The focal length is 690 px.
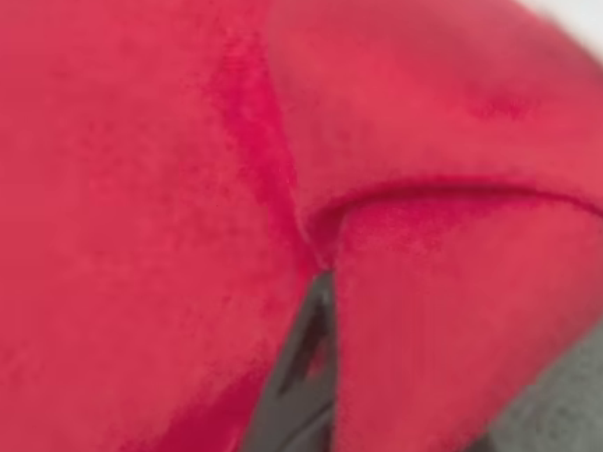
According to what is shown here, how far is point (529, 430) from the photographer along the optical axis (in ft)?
0.342

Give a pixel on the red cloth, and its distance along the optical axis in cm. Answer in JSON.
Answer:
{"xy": [50, 229], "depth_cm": 11.1}

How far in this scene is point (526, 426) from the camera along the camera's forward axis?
10.5cm

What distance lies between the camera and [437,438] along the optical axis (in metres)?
0.068

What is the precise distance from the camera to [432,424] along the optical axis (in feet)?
0.225

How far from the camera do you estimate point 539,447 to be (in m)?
0.103

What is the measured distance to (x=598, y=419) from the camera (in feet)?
0.336
